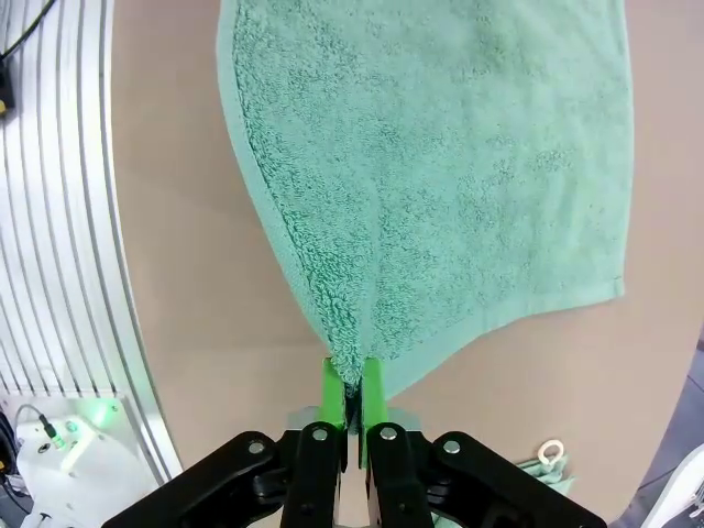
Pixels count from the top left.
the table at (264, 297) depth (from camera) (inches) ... 10.6
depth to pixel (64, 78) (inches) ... 12.3
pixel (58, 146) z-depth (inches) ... 13.1
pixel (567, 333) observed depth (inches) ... 12.4
